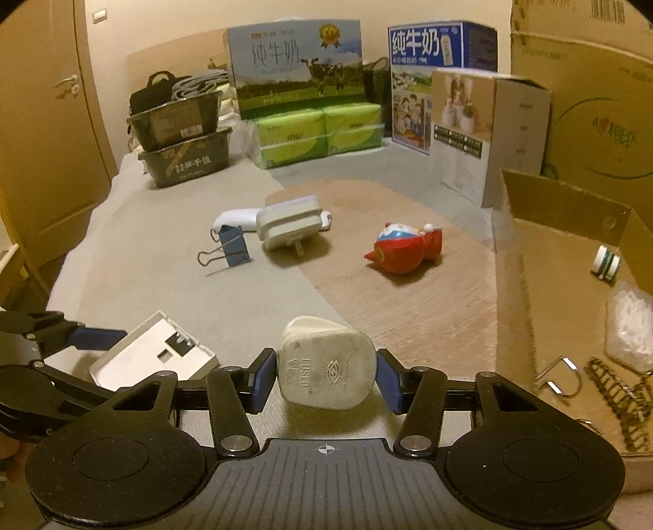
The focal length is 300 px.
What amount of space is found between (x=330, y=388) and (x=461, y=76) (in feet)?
1.321

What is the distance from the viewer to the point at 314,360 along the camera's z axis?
12.7cm

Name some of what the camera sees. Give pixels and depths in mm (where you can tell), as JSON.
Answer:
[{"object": "product box", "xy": [481, 134], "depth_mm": 318}, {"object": "open cardboard box", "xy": [571, 211], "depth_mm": 288}, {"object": "plate", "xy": [151, 350], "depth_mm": 215}, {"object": "spring", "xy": [616, 391]}, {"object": "metal hook", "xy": [558, 375], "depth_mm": 169}, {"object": "plastic bag", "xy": [628, 330]}]

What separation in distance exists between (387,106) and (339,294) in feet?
1.826

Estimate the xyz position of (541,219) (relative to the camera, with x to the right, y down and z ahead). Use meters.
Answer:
(0.280, -0.081, 0.317)

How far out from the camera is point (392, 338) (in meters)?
0.218

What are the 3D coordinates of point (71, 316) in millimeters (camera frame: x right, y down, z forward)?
(-294, 40, 264)

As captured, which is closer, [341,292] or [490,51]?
[341,292]

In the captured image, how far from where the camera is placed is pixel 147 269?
0.319 m

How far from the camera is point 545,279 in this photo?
0.811 ft

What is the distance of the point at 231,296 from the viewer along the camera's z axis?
0.886 feet

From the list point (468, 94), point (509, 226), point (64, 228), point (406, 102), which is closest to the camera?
point (509, 226)

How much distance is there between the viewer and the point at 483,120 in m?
0.306

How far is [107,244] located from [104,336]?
10.73 inches

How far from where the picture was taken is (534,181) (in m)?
0.294

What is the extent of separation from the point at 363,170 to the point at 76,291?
0.475 meters

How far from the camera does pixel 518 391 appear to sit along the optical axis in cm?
7.1

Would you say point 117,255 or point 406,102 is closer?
point 117,255
